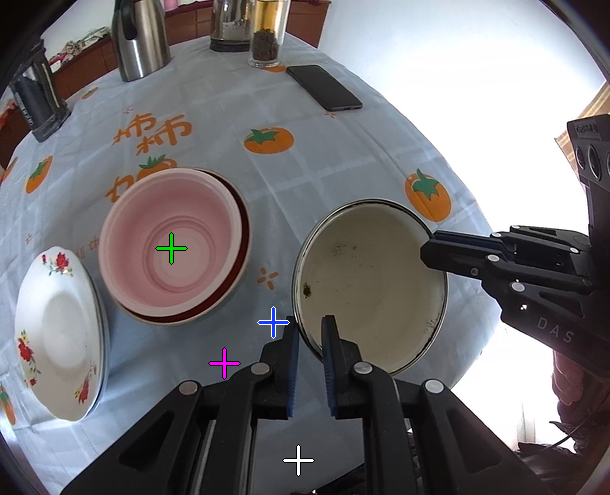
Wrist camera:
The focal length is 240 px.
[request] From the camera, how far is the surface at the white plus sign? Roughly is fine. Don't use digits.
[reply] one hundred sixty millimetres
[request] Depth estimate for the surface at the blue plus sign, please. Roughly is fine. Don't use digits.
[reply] one hundred ninety-nine millimetres
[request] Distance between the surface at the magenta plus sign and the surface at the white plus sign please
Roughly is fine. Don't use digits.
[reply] one hundred seventeen millimetres
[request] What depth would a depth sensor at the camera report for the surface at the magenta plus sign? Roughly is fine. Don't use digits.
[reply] one hundred eighty millimetres
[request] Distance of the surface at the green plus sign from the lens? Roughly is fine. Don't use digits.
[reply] one hundred eighty-eight millimetres
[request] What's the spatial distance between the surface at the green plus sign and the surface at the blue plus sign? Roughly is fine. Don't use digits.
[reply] one hundred sixteen millimetres
